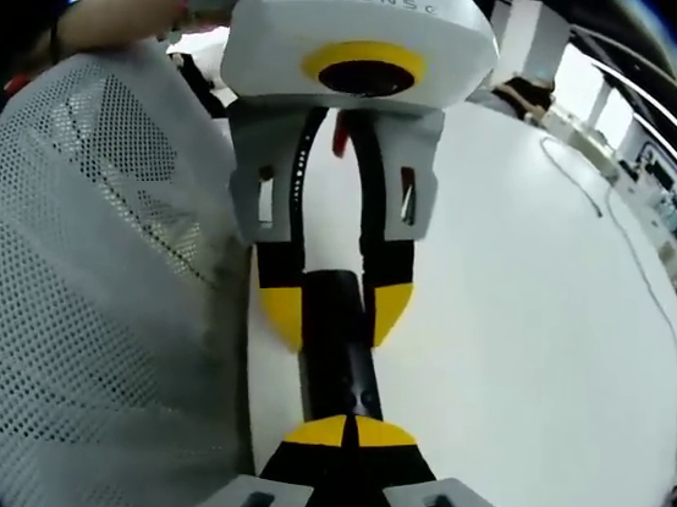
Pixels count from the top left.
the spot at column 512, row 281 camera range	194 millimetres
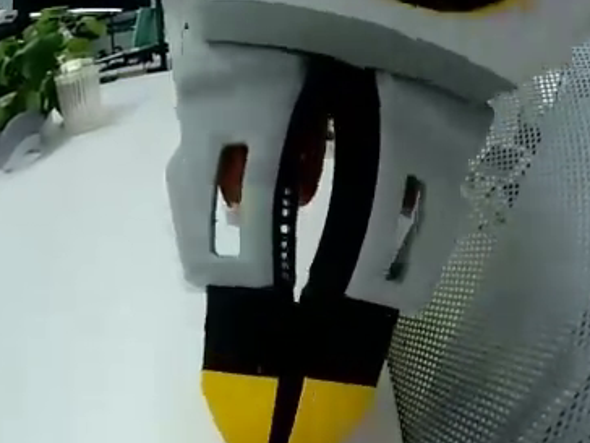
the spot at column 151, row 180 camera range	329 millimetres
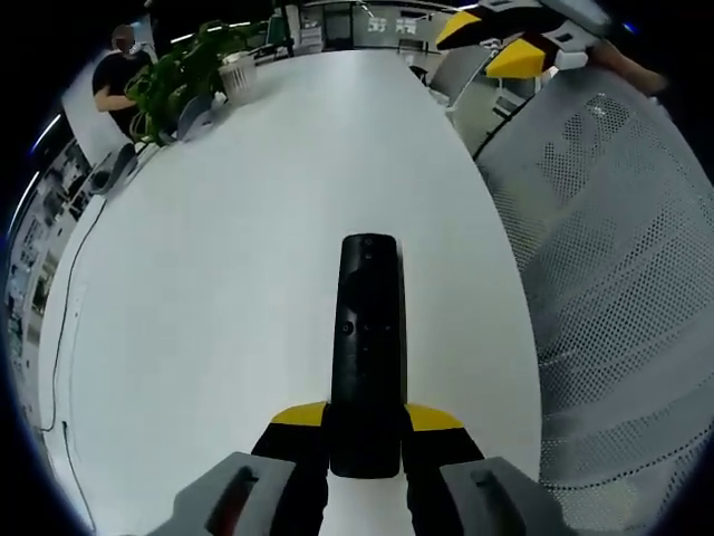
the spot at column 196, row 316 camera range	148 millimetres
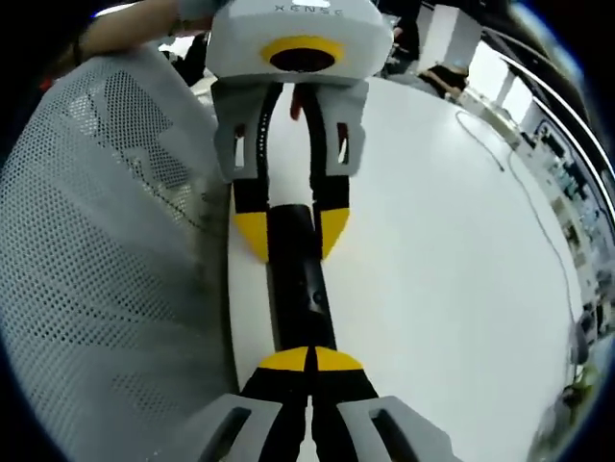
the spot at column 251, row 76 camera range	72 millimetres
